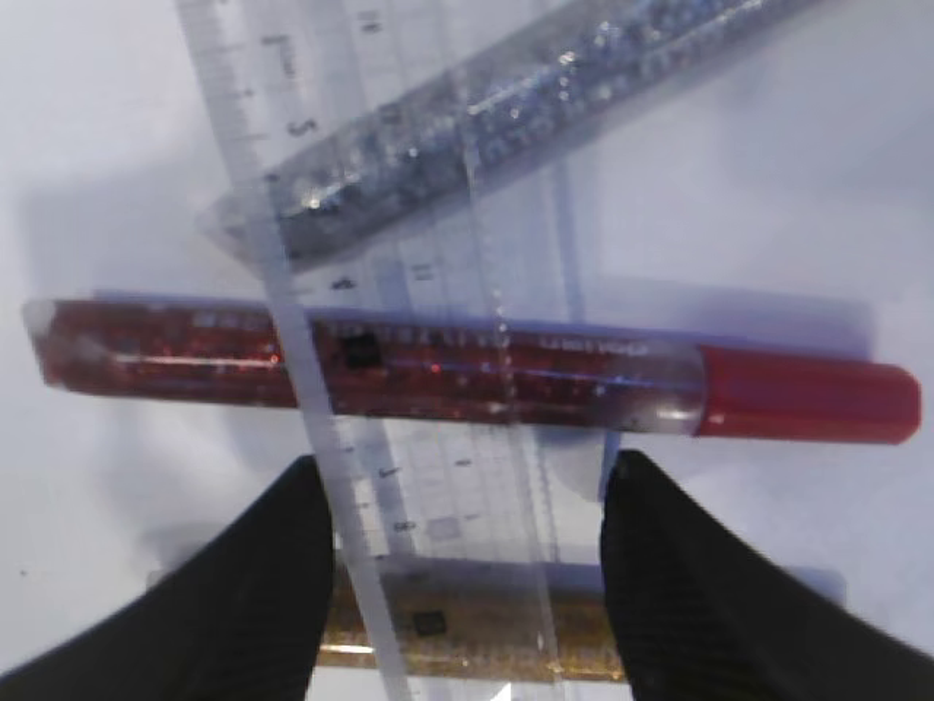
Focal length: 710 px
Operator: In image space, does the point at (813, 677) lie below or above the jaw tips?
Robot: Below
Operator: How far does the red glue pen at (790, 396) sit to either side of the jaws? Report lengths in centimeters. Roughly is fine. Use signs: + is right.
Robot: +5
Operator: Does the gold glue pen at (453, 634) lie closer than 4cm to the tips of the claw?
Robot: Yes
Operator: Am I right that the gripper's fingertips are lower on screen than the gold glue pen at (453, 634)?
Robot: No
